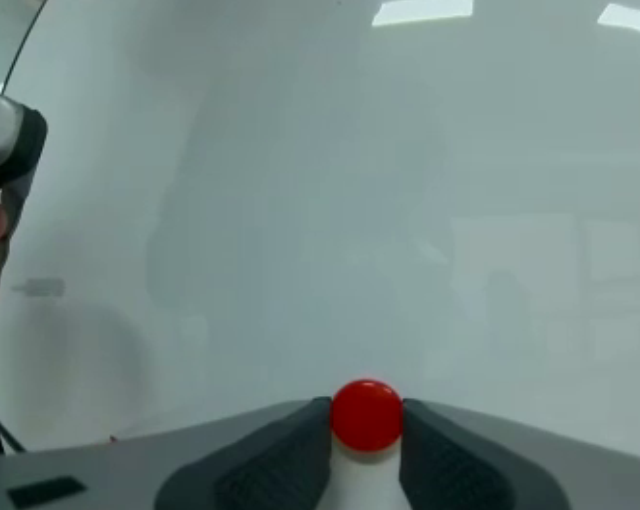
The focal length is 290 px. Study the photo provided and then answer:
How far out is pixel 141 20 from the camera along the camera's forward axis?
0.716 feet

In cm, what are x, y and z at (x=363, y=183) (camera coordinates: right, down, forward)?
(2.1, -3.5, 13.8)

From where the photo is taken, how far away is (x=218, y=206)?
0.531ft

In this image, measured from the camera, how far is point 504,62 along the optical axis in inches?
4.68

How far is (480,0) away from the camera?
0.124 meters

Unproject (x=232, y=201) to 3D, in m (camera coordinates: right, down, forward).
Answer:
(-0.049, -0.030, 0.160)

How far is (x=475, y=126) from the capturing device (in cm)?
12.2

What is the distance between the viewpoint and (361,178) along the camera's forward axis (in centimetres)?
13.8

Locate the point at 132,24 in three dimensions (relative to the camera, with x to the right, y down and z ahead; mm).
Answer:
(-192, -224, 222)

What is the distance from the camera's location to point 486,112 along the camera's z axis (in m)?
0.121

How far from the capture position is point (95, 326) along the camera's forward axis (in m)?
0.184

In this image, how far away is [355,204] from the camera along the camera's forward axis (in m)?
0.138
